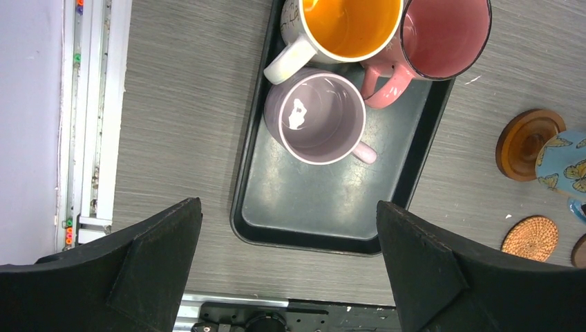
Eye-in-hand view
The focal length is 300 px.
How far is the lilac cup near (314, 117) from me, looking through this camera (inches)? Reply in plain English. Approximately 15.0 in.
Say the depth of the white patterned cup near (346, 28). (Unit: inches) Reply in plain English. The white patterned cup near (346, 28) sits about 13.5 in away.
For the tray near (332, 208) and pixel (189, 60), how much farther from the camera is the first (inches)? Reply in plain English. The tray near (332, 208) sits 3.5 in further back.
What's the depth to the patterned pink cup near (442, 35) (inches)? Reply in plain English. Estimated at 12.3 in.
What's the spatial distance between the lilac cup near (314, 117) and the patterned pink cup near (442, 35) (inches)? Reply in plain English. I get 6.5 in.
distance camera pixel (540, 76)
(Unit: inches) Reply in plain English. Close to 16.5 in.
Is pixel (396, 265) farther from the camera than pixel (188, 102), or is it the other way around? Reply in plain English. The farther one is pixel (188, 102).
